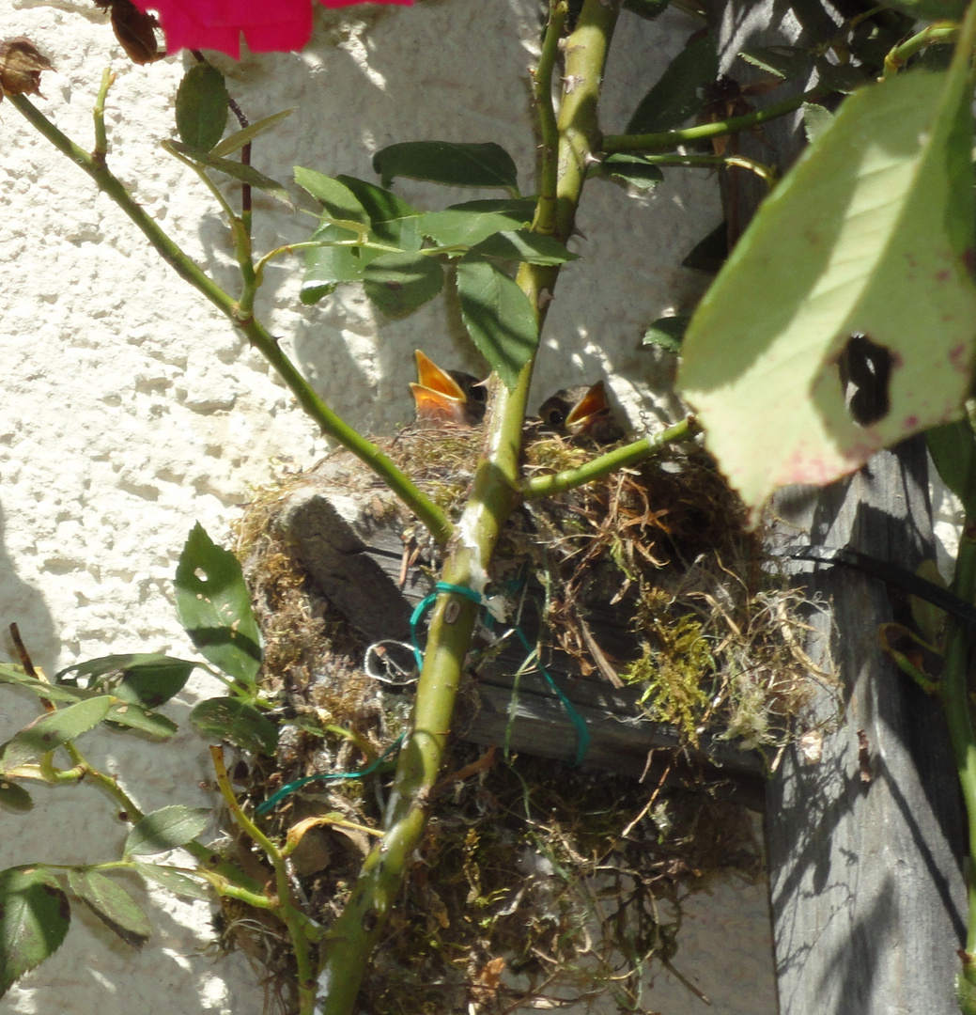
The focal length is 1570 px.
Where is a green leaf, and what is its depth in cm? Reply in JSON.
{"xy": [218, 608], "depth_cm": 43.6}
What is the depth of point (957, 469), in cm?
47.6
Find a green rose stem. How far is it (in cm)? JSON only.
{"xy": [240, 314], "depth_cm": 38.5}
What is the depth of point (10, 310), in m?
0.54
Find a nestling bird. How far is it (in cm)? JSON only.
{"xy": [581, 414], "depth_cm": 52.7}
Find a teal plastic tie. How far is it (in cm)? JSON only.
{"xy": [526, 645], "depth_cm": 46.0}
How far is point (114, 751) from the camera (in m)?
0.51
